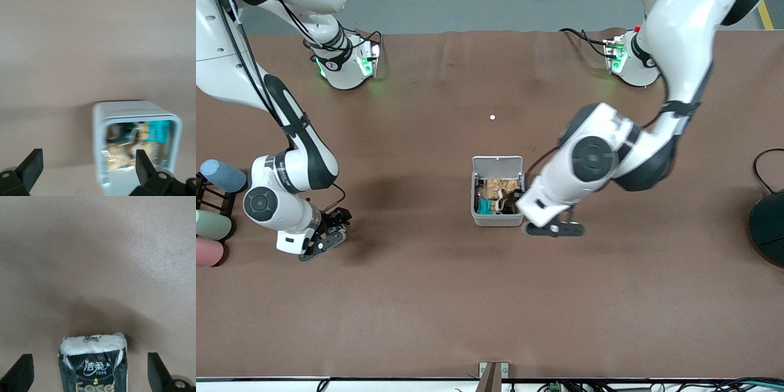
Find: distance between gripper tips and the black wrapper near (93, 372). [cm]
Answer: 2.5 centimetres.
